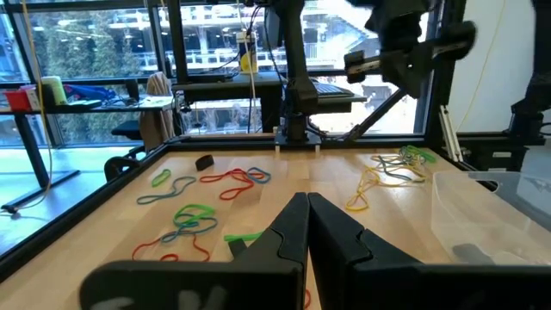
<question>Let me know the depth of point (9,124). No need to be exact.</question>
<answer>approx. 285 cm</answer>
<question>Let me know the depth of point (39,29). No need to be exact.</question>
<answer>approx. 263 cm</answer>
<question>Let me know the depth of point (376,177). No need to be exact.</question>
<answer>approx. 57 cm</answer>
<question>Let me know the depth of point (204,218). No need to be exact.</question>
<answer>approx. 45 cm</answer>
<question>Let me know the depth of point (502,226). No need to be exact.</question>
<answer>approx. 40 cm</answer>
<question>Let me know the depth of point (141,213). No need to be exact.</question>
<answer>approx. 46 cm</answer>
